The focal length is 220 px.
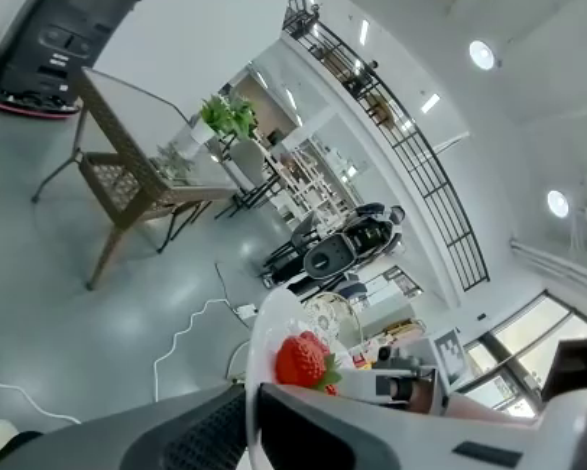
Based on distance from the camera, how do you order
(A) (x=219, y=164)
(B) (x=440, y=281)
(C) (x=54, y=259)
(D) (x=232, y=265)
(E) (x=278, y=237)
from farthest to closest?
(B) (x=440, y=281)
(E) (x=278, y=237)
(D) (x=232, y=265)
(A) (x=219, y=164)
(C) (x=54, y=259)

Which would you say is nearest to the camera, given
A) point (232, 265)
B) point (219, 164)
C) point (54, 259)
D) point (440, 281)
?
point (54, 259)

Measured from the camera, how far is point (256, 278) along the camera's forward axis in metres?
2.102

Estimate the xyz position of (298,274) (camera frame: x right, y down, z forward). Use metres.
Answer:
(0.059, 0.404, 2.270)

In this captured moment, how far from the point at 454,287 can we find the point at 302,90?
588.3 cm

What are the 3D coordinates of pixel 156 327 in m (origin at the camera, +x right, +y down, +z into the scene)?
(-0.649, 0.430, 0.847)

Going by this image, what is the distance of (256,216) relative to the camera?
340.3 centimetres

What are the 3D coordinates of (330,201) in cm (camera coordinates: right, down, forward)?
(83.0, -75.3, 505.5)

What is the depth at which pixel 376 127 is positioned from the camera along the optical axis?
4730mm

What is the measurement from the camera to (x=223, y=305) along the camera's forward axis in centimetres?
140.4

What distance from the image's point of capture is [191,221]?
1.692 metres

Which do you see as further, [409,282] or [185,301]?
[409,282]

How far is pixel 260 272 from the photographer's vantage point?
7.460ft

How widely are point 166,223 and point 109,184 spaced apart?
0.701 m

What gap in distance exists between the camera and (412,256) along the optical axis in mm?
5039

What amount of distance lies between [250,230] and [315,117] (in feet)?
11.468

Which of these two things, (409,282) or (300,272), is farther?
(409,282)

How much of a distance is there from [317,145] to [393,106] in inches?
80.31

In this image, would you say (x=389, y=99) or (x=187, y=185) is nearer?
(x=187, y=185)

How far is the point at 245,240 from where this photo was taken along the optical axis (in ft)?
7.904

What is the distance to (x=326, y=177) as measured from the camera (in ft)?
17.011

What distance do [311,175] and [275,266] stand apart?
3220 mm

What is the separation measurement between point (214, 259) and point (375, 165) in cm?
434.4
